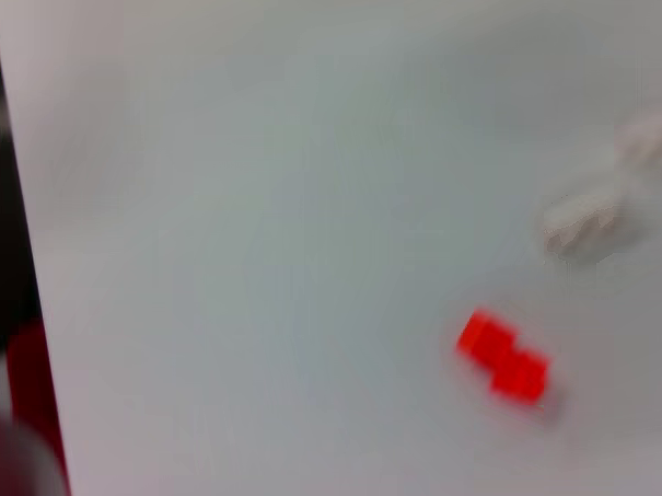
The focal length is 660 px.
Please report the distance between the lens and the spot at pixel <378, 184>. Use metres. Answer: 0.283
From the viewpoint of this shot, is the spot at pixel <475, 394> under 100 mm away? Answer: No.
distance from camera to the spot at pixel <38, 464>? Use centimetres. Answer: 70.2
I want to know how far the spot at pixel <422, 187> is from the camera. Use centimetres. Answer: 28.0
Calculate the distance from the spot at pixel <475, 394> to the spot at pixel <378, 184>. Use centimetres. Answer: 9.5
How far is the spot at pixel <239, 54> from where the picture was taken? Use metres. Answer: 0.313
